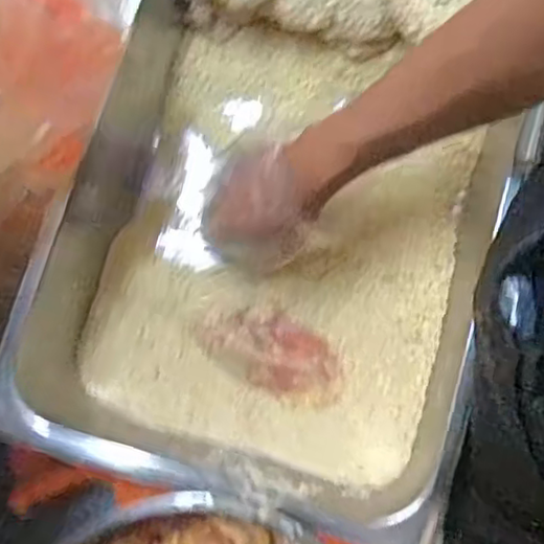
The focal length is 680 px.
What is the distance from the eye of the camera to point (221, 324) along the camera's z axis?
1.855 feet

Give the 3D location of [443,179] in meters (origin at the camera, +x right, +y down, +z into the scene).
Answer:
(0.150, -0.081, 0.586)

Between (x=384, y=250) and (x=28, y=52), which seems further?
(x=384, y=250)

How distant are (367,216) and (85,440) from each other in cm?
28.1

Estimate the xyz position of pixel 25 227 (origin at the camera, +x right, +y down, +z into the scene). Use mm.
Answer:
(-178, -33, 513)

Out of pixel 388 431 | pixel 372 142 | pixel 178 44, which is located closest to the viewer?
pixel 372 142

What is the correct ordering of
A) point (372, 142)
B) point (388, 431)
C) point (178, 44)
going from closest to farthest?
point (372, 142), point (388, 431), point (178, 44)

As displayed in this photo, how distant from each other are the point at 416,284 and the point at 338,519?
0.192m

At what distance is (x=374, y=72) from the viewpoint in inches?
22.79

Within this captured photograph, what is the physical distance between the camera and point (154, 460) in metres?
0.490

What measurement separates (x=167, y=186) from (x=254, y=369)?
0.177 meters

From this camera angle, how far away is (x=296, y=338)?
1.860ft

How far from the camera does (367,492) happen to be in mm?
522

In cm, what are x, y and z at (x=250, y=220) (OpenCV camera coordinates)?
(-1.6, -3.9, 51.6)

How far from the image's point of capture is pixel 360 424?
0.549 m

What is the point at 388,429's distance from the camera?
54.0 cm

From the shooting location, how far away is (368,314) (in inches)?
22.09

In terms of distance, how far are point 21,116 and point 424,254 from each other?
32.4cm

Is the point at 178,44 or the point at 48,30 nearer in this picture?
the point at 48,30

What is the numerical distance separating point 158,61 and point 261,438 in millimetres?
330

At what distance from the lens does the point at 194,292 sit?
1.915ft

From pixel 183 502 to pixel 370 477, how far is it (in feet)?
0.483
